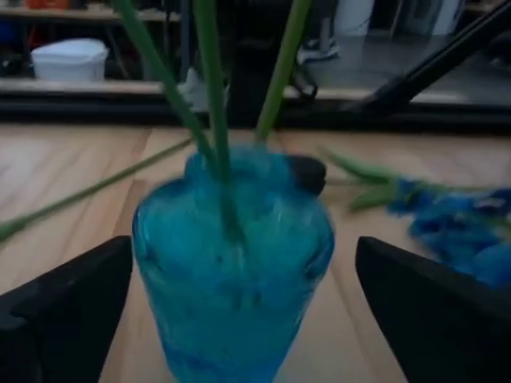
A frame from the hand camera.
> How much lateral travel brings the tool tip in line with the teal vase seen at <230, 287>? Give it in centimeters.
left by 0.7 cm
